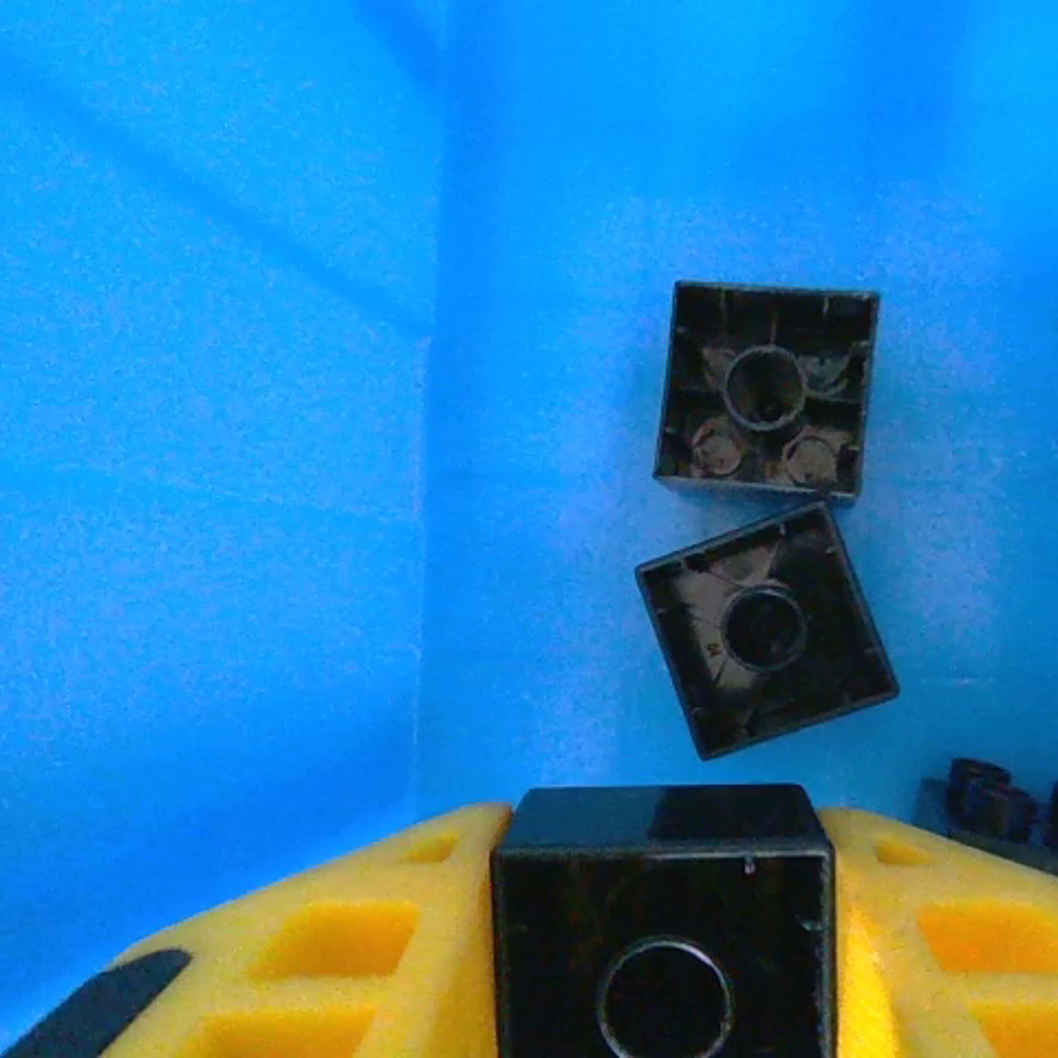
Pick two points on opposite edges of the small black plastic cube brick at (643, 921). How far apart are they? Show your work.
True span: about 3.1 cm
Opposite edges: (494, 921), (834, 921)
Span in pixels = 834 - 494 = 340 px
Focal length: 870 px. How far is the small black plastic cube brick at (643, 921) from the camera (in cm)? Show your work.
Distance from the camera = focal length * true span / span in pixels = 870 * 3.1 / 340 = 7.9 cm
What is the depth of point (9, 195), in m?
0.084
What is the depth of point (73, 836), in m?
0.093
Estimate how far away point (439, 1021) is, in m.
0.065
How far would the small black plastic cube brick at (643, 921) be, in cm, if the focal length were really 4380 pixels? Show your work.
Distance from the camera = focal length * true span / span in pixels = 4380 * 3.1 / 340 = 39.9 cm
